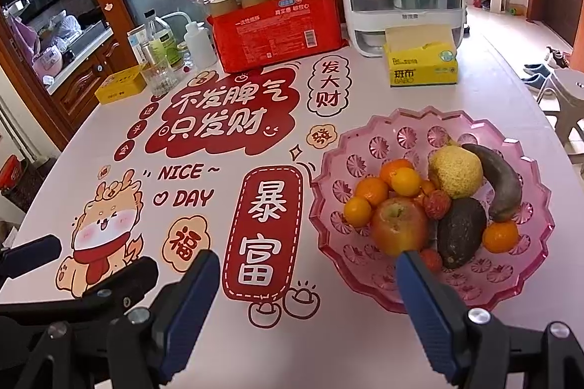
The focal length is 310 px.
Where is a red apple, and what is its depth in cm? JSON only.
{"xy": [399, 227], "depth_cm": 29.3}
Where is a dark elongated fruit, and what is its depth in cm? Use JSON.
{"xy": [499, 182], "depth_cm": 29.1}
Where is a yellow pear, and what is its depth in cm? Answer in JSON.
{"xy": [455, 172], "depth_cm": 30.8}
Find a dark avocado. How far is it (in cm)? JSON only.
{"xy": [460, 232], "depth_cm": 28.5}
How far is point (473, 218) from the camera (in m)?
0.29
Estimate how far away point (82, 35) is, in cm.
136.6
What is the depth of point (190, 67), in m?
0.78
